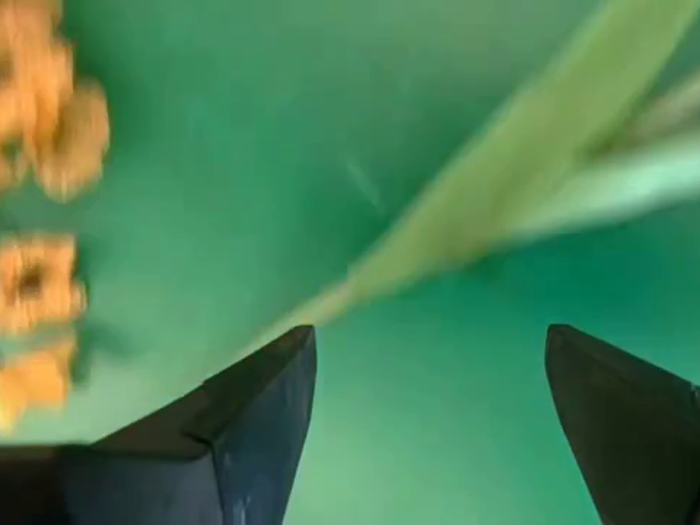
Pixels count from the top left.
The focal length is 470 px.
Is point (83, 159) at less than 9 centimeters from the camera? Nope.
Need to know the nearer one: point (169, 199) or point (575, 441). Point (575, 441).
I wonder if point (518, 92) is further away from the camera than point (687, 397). Yep.
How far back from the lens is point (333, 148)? 12.4 centimeters.
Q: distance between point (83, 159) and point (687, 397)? 14.8 centimeters.
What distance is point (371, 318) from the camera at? 13.6 centimeters.
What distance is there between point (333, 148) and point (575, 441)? 8.9 centimeters.
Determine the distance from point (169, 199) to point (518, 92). 10.0 centimeters.
